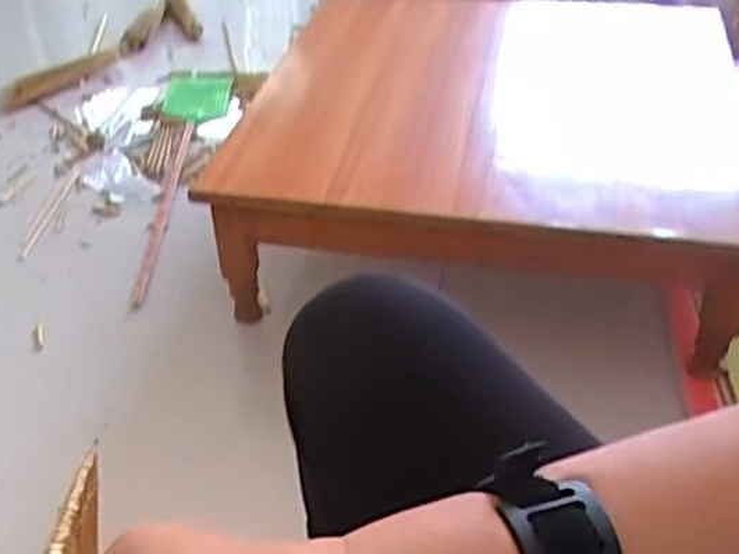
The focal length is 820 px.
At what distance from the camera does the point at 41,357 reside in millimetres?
1116

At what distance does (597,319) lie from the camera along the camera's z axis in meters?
1.087

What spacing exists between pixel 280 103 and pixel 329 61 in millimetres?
83

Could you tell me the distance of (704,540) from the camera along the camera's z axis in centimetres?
29.8

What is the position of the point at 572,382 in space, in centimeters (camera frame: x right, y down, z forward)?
(29.4, 15.2, 118.8)

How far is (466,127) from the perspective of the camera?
1008 mm

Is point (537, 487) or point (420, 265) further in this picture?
point (420, 265)

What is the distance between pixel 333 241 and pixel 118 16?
3.465 feet

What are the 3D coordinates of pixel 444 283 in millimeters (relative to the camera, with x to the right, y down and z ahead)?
(99, 8, 1080)

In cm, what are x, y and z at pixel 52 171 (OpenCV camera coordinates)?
(-56.5, -18.7, 144.4)

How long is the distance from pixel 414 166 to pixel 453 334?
55.5 centimetres

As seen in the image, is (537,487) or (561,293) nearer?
(537,487)

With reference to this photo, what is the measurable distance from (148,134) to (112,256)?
1.202 ft

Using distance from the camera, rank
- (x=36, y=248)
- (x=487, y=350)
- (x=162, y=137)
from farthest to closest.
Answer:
(x=162, y=137) → (x=36, y=248) → (x=487, y=350)

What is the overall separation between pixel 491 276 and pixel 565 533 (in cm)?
77.4

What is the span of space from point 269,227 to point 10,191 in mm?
620

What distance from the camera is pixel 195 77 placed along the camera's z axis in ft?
5.632

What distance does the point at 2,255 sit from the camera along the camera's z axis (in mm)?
1273

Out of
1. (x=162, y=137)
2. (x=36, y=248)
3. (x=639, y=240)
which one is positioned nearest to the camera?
(x=639, y=240)

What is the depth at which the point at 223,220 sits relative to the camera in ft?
3.408

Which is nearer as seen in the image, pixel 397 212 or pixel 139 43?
pixel 397 212

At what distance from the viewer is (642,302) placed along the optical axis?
1048mm

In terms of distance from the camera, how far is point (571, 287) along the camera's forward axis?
1.040m
